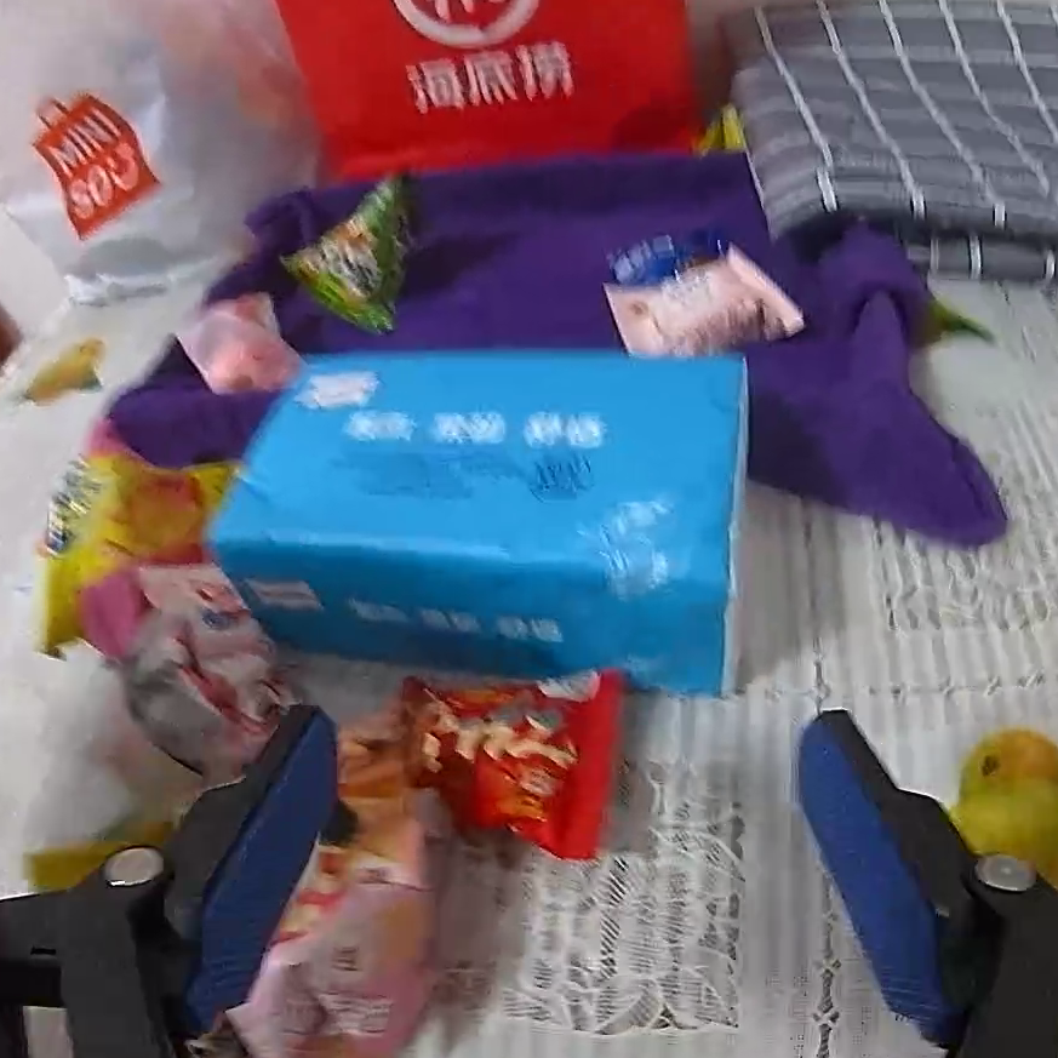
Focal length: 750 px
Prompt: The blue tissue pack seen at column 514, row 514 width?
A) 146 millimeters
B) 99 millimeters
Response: B) 99 millimeters

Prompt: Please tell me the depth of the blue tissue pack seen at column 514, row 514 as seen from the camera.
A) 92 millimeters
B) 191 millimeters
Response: B) 191 millimeters

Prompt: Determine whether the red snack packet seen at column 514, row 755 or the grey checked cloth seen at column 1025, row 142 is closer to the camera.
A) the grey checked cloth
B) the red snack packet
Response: B) the red snack packet

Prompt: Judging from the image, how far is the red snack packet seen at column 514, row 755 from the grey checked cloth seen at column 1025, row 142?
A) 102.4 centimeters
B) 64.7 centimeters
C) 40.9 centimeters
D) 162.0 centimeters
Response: C) 40.9 centimeters

